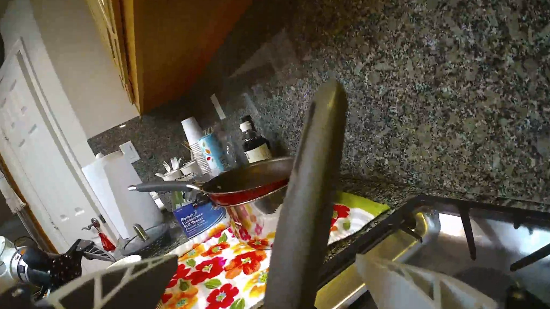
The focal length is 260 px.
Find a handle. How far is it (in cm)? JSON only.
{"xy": [298, 252], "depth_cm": 7.9}
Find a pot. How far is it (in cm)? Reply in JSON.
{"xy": [250, 191], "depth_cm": 40.4}
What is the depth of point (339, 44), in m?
0.436
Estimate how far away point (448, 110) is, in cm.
33.1
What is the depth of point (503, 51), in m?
0.234
